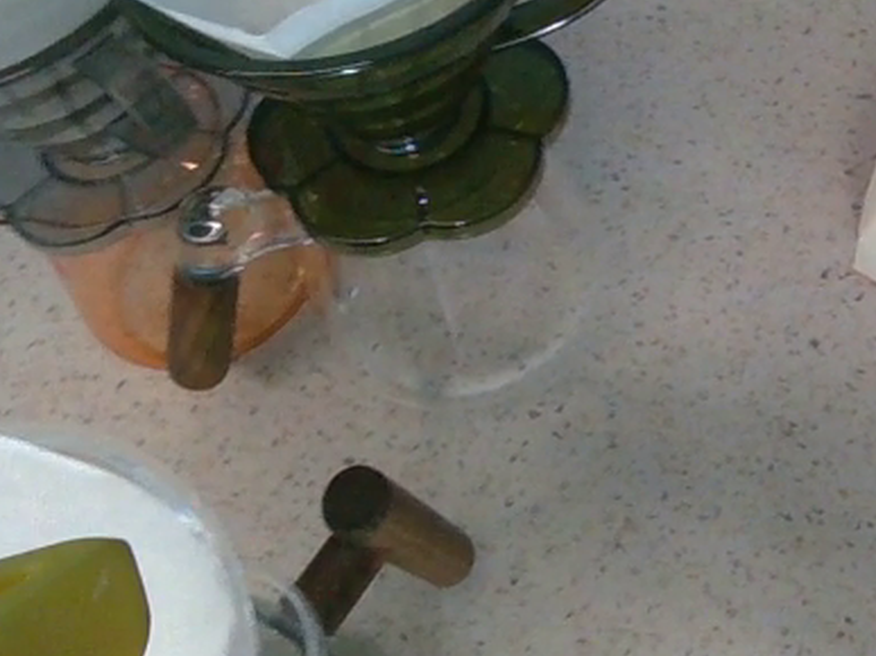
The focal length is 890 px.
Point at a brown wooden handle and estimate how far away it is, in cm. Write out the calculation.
Location: (204, 301)
Edges: (170, 327), (233, 333)
Span in the image = √((233 − 170)² + (333 − 327)²) = 63 px
True span ≈ 2.0 cm
Distance from the camera = focal length × true span ÷ span in the image = 890 × 2.0 ÷ 63 = 28.3 cm
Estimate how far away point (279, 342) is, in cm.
35.9
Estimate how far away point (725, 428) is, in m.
0.326
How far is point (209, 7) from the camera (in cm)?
21.3
